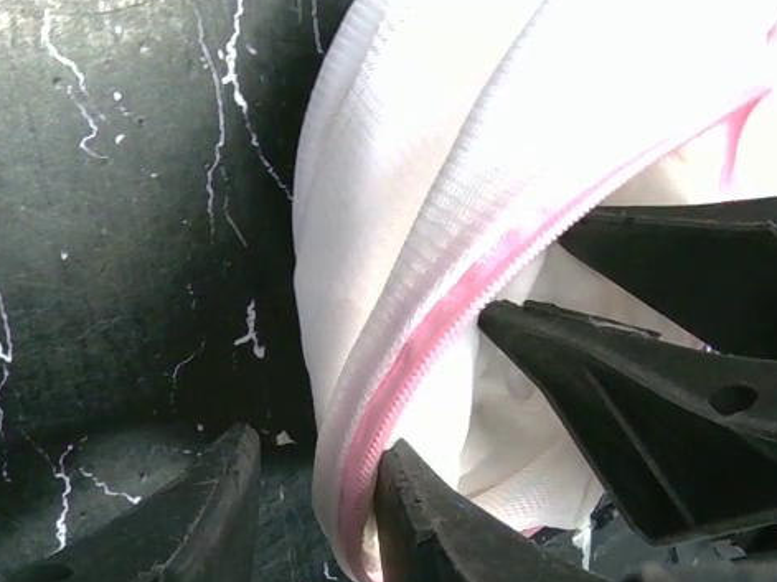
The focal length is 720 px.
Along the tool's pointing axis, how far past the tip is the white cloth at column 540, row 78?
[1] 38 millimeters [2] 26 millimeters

1

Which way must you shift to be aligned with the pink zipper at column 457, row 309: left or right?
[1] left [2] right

2

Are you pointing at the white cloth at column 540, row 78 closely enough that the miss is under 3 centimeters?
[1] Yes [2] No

2

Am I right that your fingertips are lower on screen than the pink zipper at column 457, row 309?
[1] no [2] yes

2

